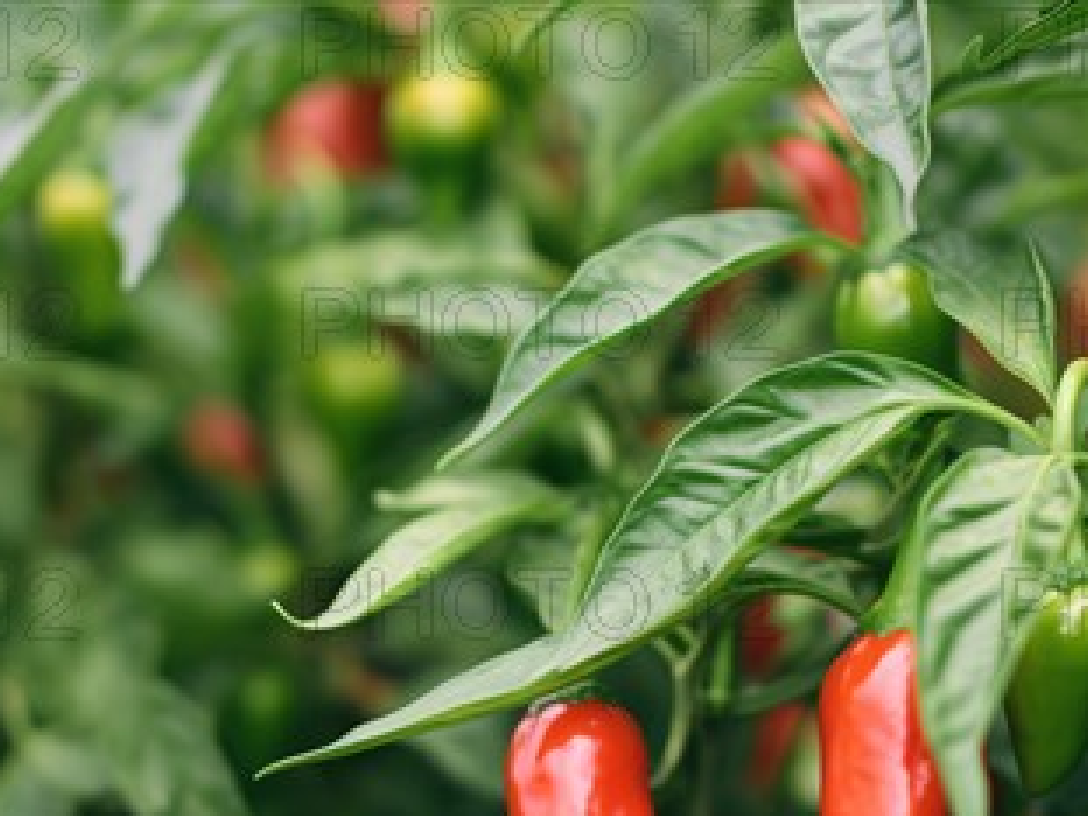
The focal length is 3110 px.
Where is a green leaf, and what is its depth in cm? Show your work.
Location: (694, 530)
Endpoints: (267, 768), (918, 369)
Span in the image = √((918 − 267)² + (768 − 369)²) = 764 px
True span ≈ 11.8 cm
Distance from the camera = focal length × true span ÷ span in the image = 3110 × 11.8 ÷ 764 = 48.0 cm
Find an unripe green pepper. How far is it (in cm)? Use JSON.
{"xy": [1065, 674], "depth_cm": 47.8}
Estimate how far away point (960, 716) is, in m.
0.438
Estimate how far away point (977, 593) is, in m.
0.453
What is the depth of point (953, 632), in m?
0.448
